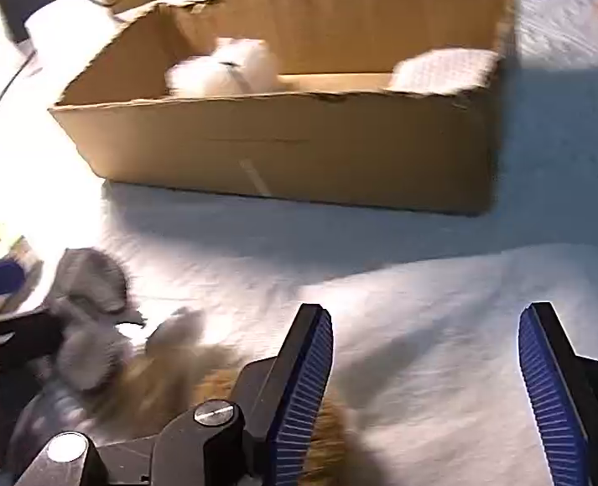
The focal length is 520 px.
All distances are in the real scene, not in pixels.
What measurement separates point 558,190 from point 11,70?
569 millimetres

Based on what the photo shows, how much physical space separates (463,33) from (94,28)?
1.318 feet

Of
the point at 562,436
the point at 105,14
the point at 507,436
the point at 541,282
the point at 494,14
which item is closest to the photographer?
the point at 562,436

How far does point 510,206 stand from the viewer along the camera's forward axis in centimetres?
20.6

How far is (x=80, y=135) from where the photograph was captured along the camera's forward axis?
0.941 feet

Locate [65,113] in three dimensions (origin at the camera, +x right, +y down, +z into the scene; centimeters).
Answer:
(-13.8, -6.8, 27.0)

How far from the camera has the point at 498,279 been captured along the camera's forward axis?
0.183m

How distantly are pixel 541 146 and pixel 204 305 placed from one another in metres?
0.174

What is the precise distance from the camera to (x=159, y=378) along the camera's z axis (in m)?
0.181

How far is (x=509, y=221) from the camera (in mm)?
201

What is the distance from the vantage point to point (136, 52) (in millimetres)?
342

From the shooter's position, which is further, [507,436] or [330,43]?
[330,43]

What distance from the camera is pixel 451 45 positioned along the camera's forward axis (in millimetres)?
270

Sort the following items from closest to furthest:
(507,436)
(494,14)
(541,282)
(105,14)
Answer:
(507,436) → (541,282) → (494,14) → (105,14)

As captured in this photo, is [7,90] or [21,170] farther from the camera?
[7,90]

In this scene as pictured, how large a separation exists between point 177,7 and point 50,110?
125 millimetres

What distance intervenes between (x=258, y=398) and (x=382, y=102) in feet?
0.392

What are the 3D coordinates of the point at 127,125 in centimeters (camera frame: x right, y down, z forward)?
(-9.1, -5.7, 25.3)

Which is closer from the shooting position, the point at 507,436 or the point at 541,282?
the point at 507,436

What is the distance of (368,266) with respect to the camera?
8.39 inches

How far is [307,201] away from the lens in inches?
9.95

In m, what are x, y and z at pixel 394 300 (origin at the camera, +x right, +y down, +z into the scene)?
(0.034, 0.021, 0.186)

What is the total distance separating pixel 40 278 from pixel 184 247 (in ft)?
0.344
